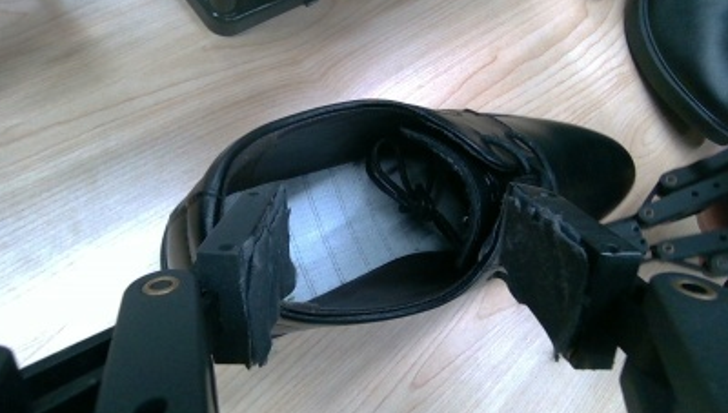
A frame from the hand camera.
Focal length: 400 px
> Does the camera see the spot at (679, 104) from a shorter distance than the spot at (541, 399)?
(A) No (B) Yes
(A) No
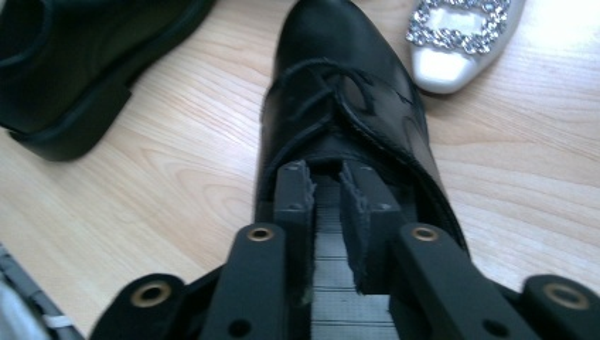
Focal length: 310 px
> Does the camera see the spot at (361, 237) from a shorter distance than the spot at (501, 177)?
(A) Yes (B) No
(A) Yes
